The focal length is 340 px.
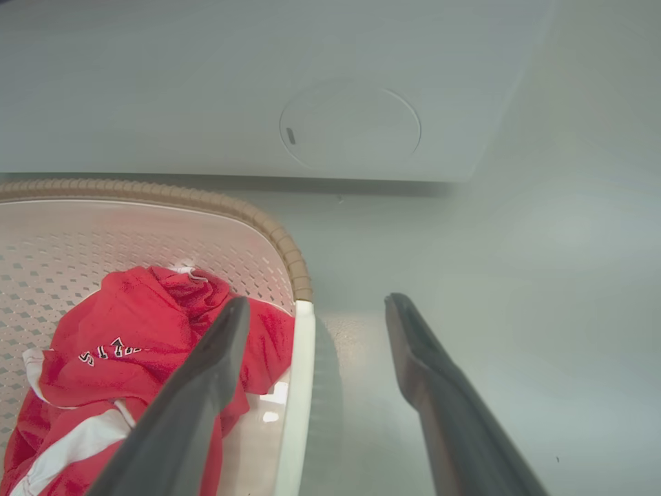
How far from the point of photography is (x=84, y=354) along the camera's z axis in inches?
8.16

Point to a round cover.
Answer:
(350, 127)

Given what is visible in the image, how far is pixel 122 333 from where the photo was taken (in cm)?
21.2

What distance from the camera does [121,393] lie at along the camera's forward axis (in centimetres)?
18.7

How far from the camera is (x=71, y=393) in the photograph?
0.20 meters

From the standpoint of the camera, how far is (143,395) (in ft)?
0.61

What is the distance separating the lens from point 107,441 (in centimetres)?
15.9

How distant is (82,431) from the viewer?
0.16 metres

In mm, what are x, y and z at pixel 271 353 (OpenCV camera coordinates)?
(-40, 72, 227)

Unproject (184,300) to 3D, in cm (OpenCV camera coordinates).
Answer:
(-10.4, 3.7, 23.6)

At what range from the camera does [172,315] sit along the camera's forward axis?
21.8cm
